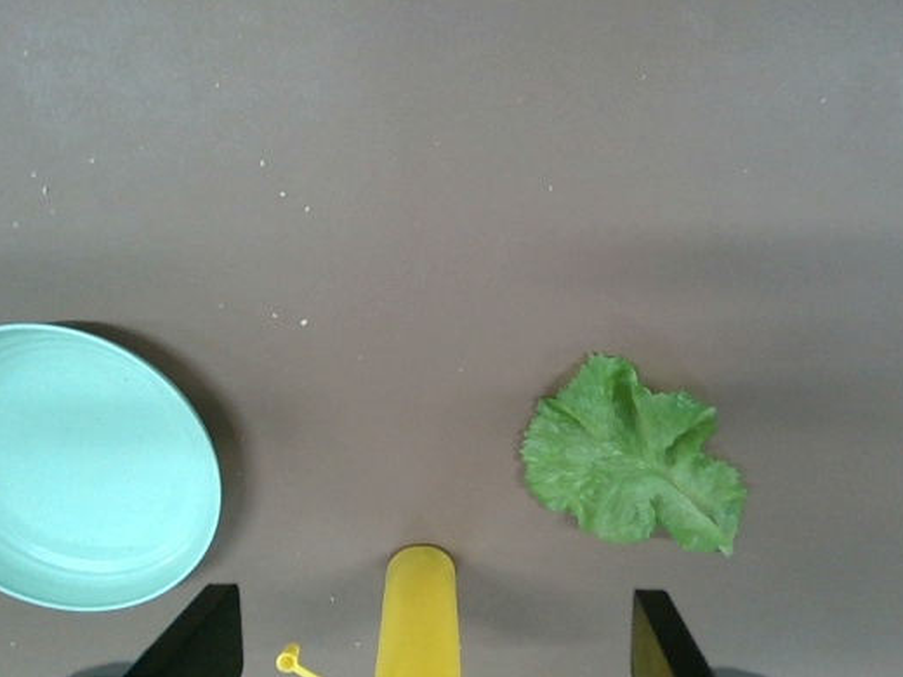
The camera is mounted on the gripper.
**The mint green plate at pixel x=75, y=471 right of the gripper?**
No

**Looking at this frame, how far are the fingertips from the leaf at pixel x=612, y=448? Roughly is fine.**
The straight-line distance between the gripper tips and the leaf at pixel x=612, y=448 is 28 centimetres.

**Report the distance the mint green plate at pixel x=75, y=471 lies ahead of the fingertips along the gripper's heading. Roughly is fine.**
To be level with the mint green plate at pixel x=75, y=471, the gripper must still advance 27 centimetres.

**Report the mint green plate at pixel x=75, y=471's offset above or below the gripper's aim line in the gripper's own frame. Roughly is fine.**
The up/down move of the end effector in its own frame that lines it up with the mint green plate at pixel x=75, y=471 is 4 centimetres down.

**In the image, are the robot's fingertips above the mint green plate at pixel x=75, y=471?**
No.

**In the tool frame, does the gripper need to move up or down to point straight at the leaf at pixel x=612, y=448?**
To aim directly at the leaf at pixel x=612, y=448, the end effector must shift, in its own frame, down.

